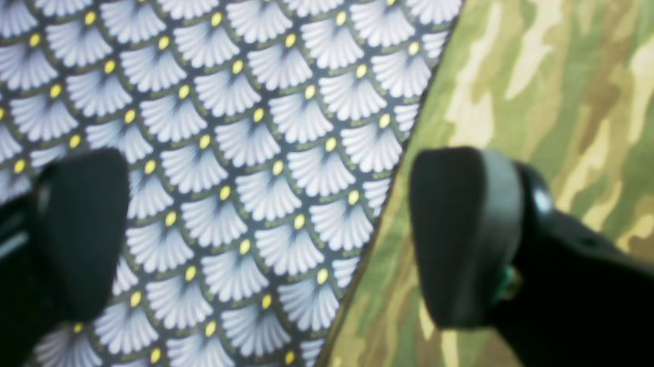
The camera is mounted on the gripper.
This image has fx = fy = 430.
Give the 3D distance separating the T-shirt at x=609, y=112 and point x=37, y=358. Use inches. 11.4
Would point x=37, y=358 be more than 4 inches from the camera in this shot? yes
What's the camera's distance to the patterned cloth at x=204, y=112? Use inches. 7.9
What distance is there between the patterned cloth at x=204, y=112 and point x=492, y=221? Use inches. 6.2
